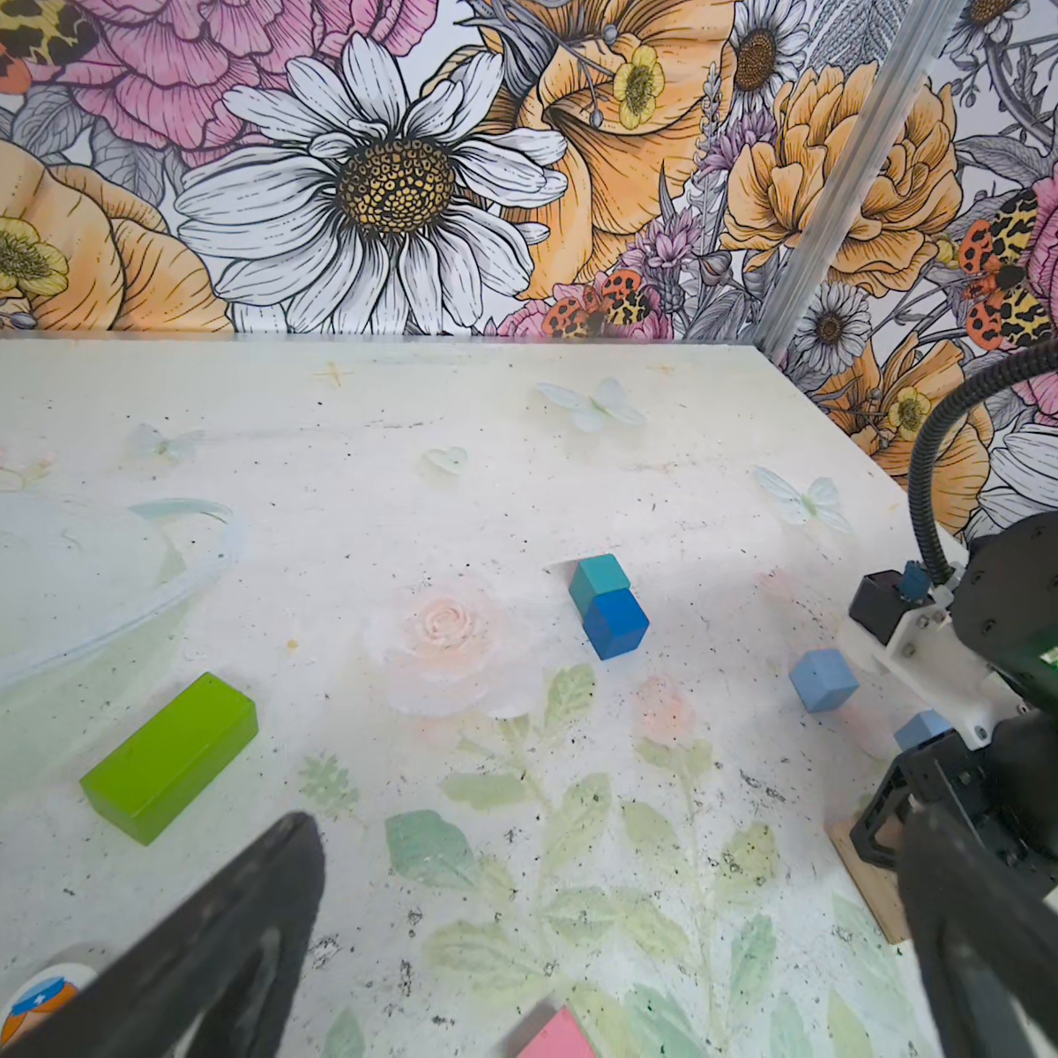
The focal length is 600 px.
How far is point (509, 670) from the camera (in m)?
0.38
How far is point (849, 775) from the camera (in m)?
0.40
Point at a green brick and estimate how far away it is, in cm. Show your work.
Position in the image: (151, 777)
Edges: (143, 726), (204, 786)
Size in pixels = √((204 − 143)² + (786 − 726)²) = 86 px
Real size ≈ 3.7 cm
Depth = focal length × real size ÷ size in pixels = 600 × 3.7 ÷ 86 = 25.8 cm
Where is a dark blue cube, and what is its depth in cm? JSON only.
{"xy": [614, 622], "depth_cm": 39.4}
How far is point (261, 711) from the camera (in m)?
0.32
